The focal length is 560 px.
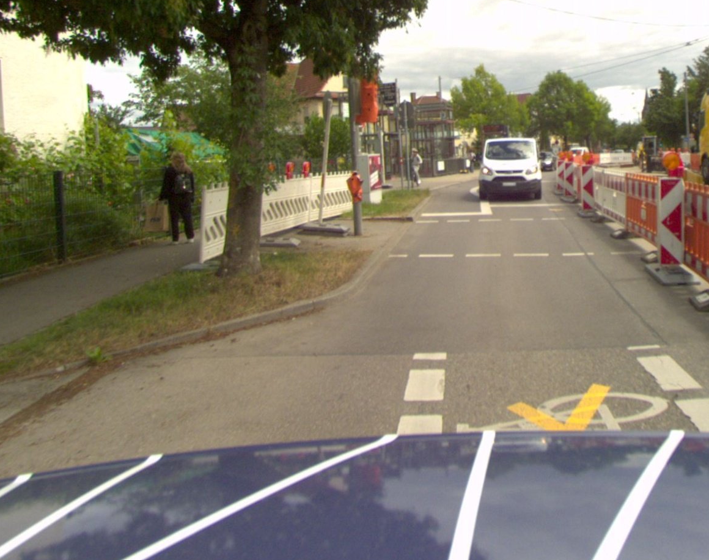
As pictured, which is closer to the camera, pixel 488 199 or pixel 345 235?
pixel 345 235

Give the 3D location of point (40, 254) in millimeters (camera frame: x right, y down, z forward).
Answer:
(-4965, -584, 10958)

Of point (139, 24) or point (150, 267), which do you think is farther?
point (150, 267)

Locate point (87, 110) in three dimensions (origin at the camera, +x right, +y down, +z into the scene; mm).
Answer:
(-5702, -3863, 13714)

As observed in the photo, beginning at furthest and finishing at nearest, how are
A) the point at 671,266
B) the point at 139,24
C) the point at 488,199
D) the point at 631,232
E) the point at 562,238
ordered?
the point at 488,199 → the point at 562,238 → the point at 631,232 → the point at 671,266 → the point at 139,24

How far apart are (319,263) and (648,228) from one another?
4.79 m

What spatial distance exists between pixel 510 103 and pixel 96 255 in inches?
2127

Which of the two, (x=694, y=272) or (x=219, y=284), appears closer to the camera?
(x=694, y=272)

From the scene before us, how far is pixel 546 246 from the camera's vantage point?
9.72 metres

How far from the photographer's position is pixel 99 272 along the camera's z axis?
9.16 m

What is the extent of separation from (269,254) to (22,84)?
6.82m

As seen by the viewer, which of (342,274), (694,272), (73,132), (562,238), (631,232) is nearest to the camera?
(694,272)

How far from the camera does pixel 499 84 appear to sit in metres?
56.4

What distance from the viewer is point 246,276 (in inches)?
259

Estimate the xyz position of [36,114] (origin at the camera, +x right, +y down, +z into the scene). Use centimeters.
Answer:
(-621, -347, 1275)

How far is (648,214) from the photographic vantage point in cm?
726

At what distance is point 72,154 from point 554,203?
1247cm

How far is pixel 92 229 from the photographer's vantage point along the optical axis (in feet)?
34.6

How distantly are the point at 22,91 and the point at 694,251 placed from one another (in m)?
12.7

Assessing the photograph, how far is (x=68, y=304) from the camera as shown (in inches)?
294

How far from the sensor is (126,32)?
13.8ft

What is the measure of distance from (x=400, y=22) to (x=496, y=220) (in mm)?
5712

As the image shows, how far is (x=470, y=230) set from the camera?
11.3 m
